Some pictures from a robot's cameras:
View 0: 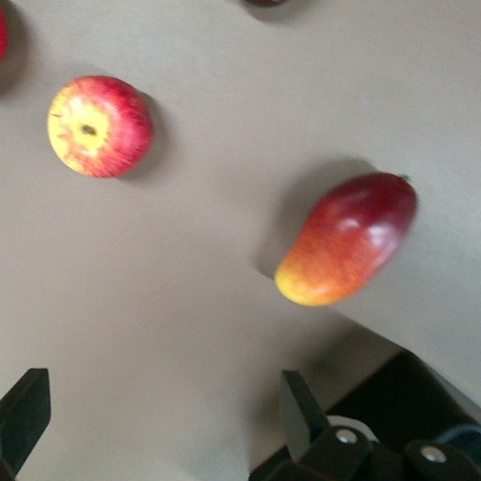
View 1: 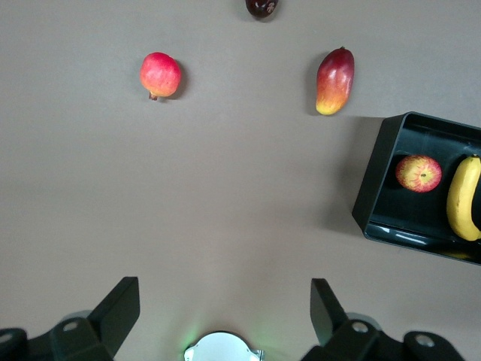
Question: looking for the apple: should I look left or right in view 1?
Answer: Right

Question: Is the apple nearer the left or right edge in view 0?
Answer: Left

